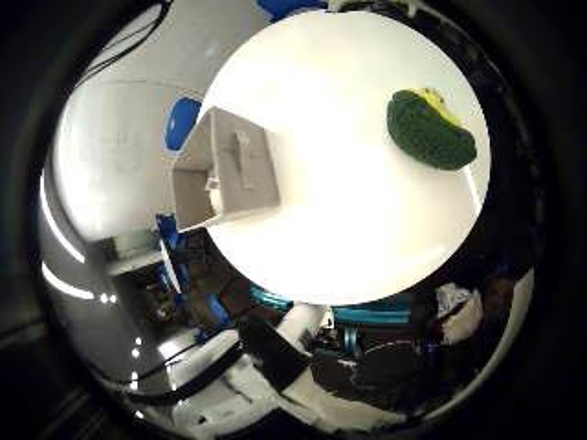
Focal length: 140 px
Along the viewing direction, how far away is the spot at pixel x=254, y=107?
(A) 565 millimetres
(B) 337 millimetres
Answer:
B
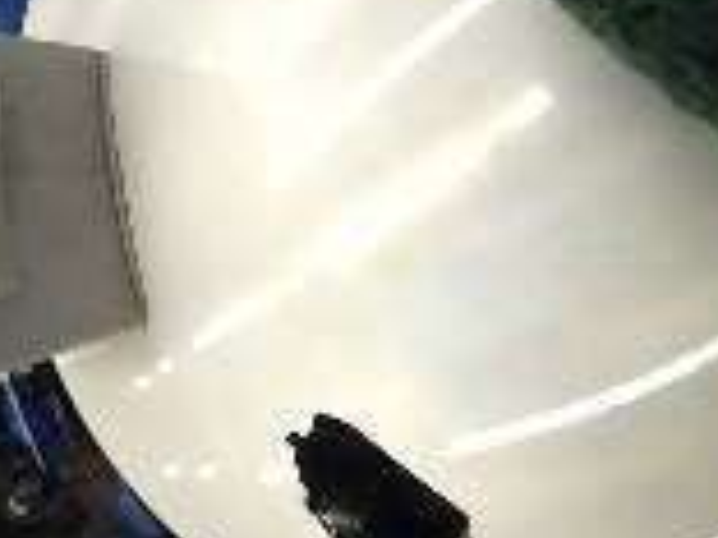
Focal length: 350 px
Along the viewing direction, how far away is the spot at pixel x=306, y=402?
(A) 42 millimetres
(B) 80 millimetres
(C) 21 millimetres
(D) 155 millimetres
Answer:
D
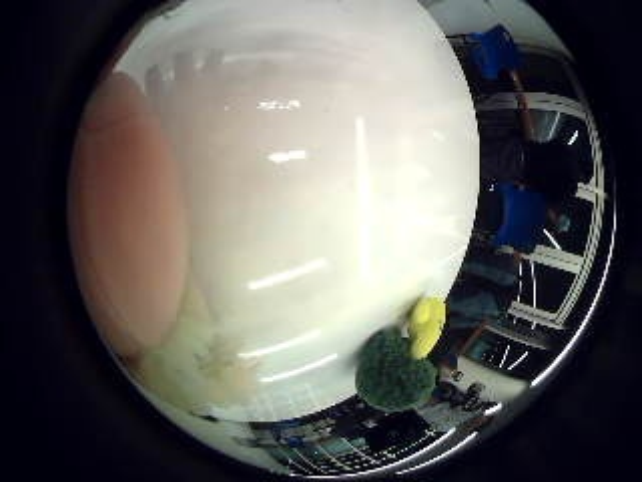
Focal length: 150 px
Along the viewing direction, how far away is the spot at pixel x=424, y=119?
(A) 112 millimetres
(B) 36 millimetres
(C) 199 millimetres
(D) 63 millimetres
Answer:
A
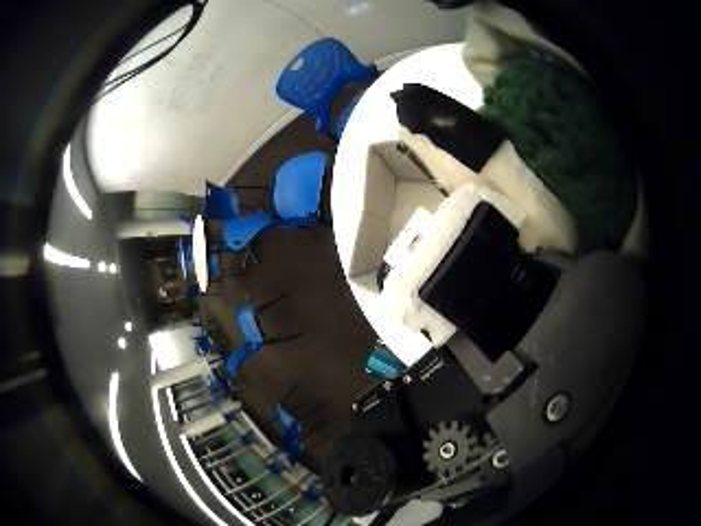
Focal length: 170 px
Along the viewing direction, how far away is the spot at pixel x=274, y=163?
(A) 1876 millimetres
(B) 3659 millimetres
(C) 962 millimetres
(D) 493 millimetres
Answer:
A
